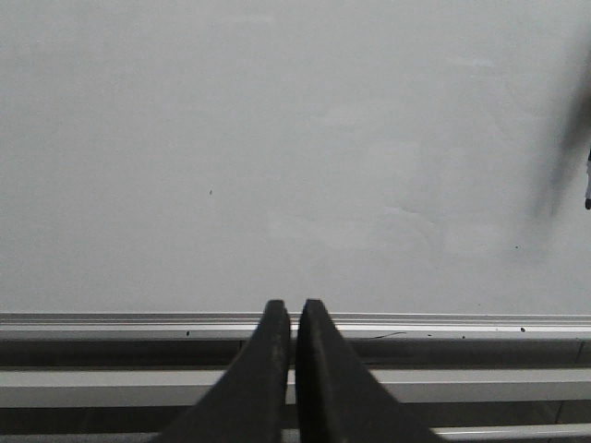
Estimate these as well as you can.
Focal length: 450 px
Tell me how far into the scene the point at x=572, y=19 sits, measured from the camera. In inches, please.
10.0 in
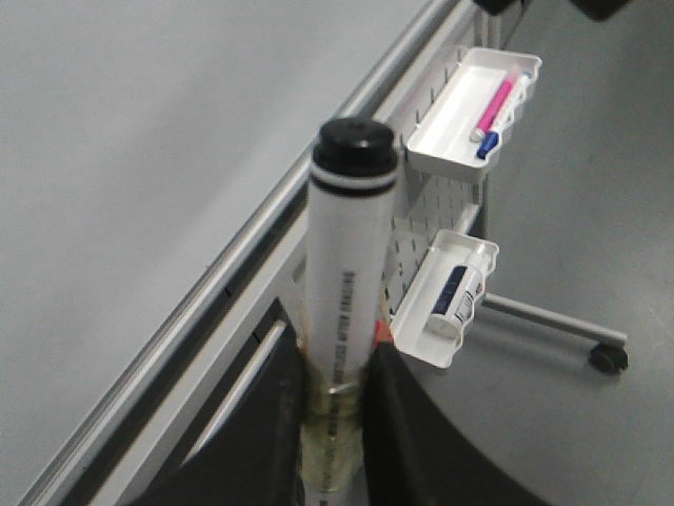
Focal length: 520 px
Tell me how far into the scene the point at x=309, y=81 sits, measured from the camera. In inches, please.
13.4 in
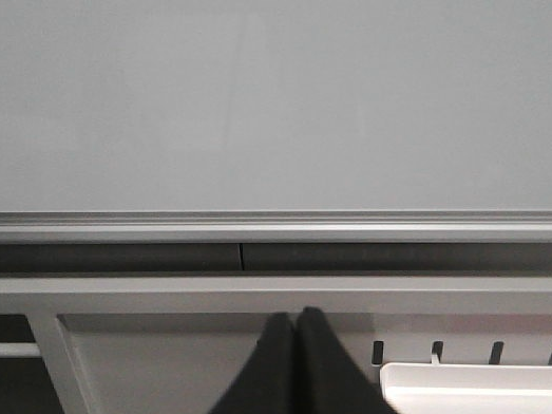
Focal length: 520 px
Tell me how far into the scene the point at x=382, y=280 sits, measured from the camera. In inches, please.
12.7 in
